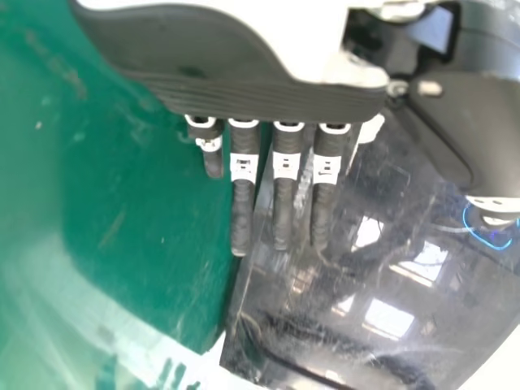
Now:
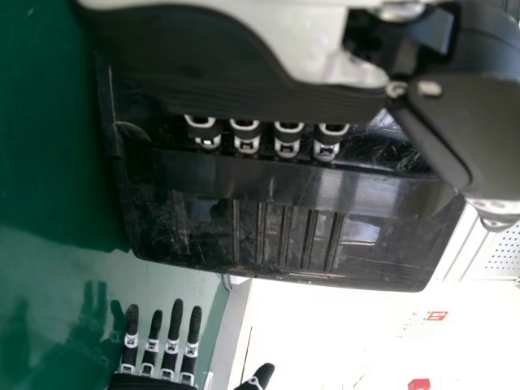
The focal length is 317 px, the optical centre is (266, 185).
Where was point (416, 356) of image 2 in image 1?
out of view
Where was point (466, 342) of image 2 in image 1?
out of view
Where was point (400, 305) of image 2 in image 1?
out of view
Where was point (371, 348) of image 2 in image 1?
out of view
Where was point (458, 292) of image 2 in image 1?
out of view
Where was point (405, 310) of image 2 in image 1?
out of view
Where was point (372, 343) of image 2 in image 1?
out of view
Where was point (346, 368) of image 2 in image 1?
out of view
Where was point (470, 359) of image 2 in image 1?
out of view
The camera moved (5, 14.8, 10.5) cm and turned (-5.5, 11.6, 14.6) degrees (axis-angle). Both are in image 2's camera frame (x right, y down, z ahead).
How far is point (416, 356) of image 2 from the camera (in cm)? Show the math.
Match in image 1: out of view, so can't triangulate
Depth by eye ≈ 82.0 cm
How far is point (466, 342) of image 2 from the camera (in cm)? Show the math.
Match in image 1: out of view, so can't triangulate
Depth by eye ≈ 80.5 cm
